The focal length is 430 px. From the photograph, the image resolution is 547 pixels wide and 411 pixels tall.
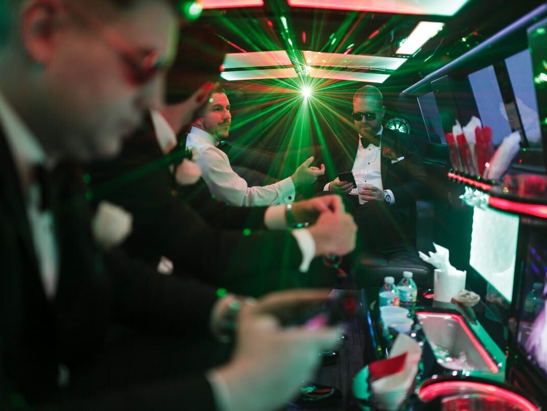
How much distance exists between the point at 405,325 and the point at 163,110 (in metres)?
1.28

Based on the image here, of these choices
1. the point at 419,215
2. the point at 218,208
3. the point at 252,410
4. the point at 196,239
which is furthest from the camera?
the point at 419,215

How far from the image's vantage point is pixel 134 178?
1256 millimetres

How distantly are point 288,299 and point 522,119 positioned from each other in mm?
2371

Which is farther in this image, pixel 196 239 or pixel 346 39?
pixel 346 39

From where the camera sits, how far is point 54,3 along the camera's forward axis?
25.0 inches

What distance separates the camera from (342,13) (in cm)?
174

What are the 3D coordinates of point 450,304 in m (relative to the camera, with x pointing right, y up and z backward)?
(0.90, -0.51, -2.21)

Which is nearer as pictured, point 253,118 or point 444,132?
point 444,132

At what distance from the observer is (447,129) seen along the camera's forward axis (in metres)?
3.89

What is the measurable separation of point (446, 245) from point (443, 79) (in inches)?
53.1

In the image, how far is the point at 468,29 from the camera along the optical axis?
1.83 metres

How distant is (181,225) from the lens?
140cm

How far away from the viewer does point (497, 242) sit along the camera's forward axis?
2195 millimetres

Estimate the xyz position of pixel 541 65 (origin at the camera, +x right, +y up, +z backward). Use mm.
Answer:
(821, 428, -1325)

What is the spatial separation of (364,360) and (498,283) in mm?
758

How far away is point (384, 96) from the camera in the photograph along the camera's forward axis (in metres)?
4.91

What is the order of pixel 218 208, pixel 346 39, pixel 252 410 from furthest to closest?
pixel 346 39 > pixel 218 208 > pixel 252 410

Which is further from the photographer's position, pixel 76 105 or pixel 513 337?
pixel 513 337

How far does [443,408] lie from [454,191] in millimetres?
2518

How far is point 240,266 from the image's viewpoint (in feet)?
4.79

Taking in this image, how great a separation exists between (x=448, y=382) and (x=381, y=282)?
1.83 meters

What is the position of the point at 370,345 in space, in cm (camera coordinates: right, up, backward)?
(44, -64, -197)
